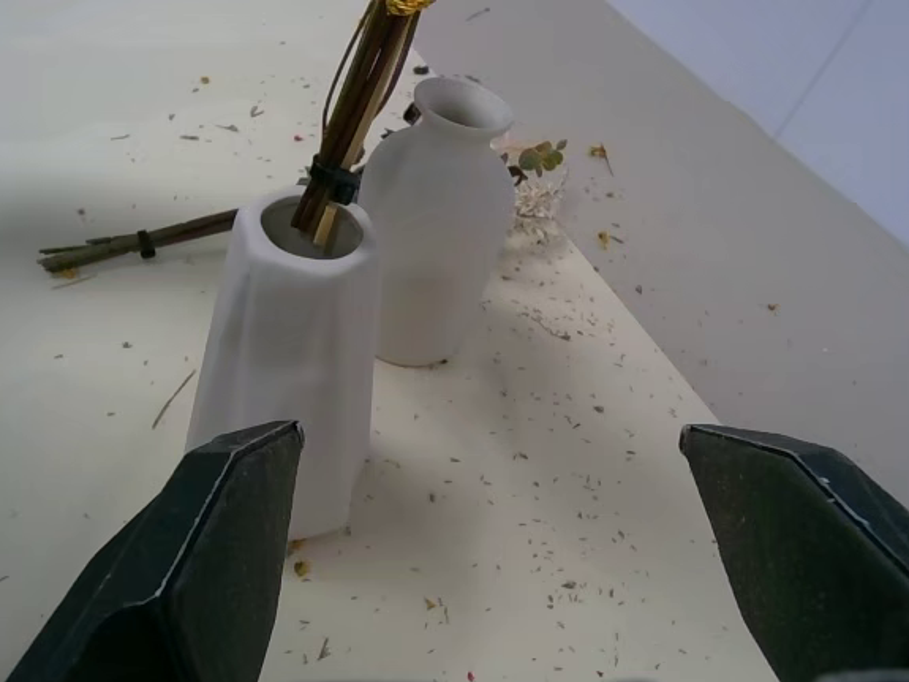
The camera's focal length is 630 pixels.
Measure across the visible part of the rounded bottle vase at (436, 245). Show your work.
Actual span ≈ 14.7 cm
Opposite edges: (436, 76), (436, 363)
Span in pixels = 363 - 76 = 287 px
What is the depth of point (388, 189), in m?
0.284
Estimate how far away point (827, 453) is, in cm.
7.7
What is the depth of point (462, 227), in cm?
28.5
